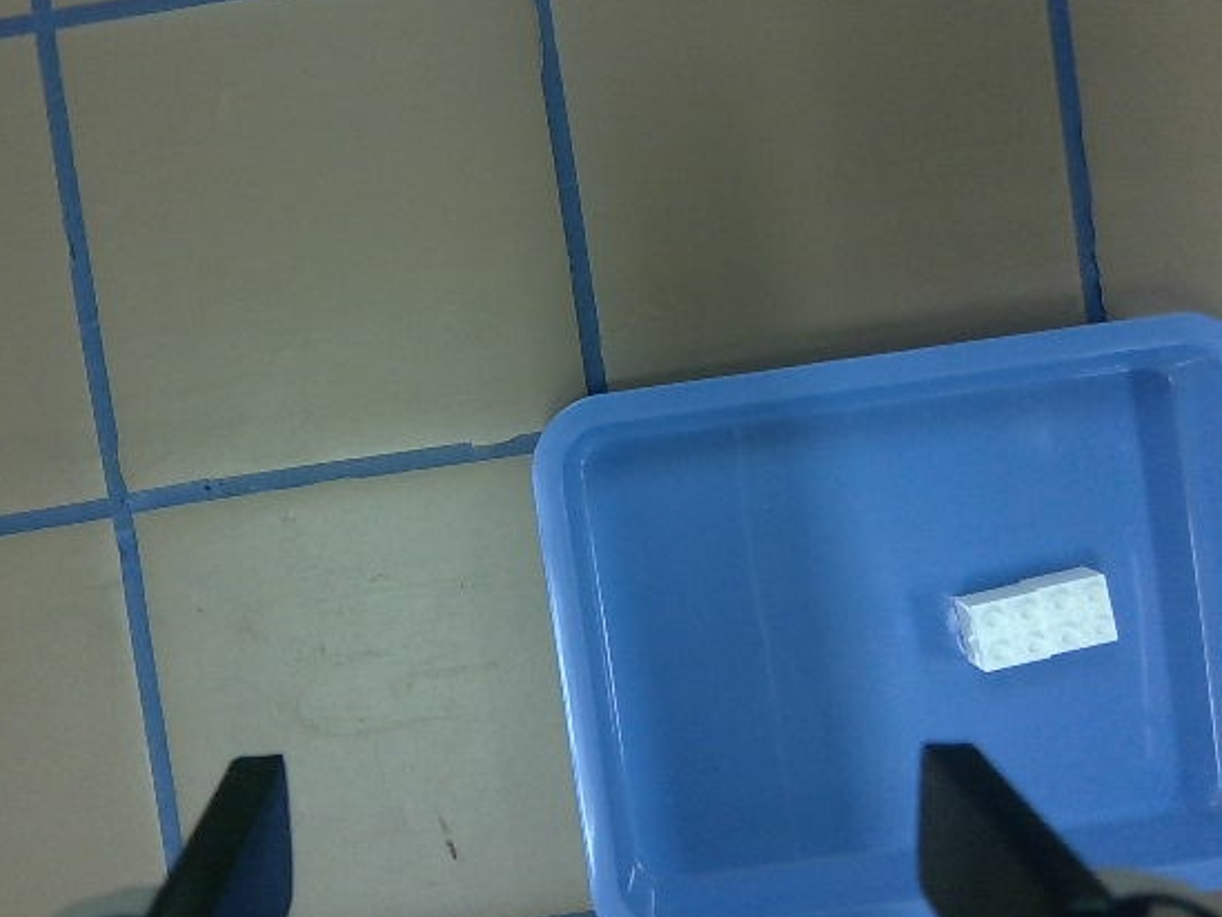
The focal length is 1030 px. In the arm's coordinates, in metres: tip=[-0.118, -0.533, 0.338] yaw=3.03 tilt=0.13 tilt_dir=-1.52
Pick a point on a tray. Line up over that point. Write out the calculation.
Tray: at (775, 619)
Where the gripper would land: (564, 535)
Offset right in the picture: about 0.102 m
Offset up in the picture: about -0.046 m
Picture right, in the arm's axes = (cos(yaw), sin(yaw)) = (cos(3.03), sin(3.03)) = (-0.994, 0.111)
Picture up, in the arm's axes = (-sin(yaw), cos(yaw)) = (-0.111, -0.994)
Move = offset right * picture right + offset up * picture up = 0.102 * (-0.994, 0.111) + (-0.046) * (-0.111, -0.994) = (-0.096, 0.057) m
Target = tip + move = (-0.118, -0.533) + (-0.096, 0.057) = (-0.214, -0.476) m
Length of the move = sqrt((-0.096)^2 + 0.057^2) = 0.112 m
Lined up to begin with (within 0.02 m)? 0.112 >= 0.02, so no
